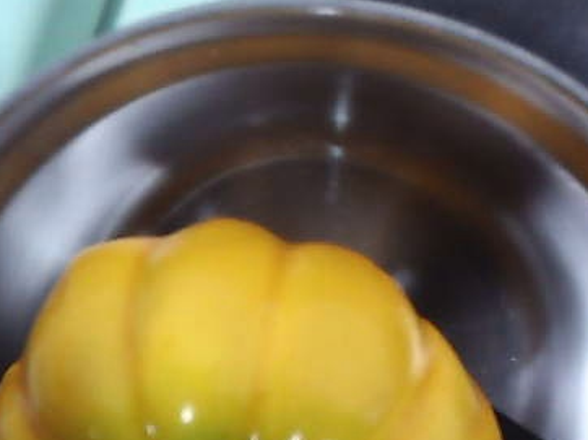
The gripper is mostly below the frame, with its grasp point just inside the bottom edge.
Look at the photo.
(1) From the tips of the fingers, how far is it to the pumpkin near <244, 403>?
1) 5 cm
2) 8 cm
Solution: 1
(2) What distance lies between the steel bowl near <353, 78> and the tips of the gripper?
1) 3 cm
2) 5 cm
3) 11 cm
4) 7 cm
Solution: 4
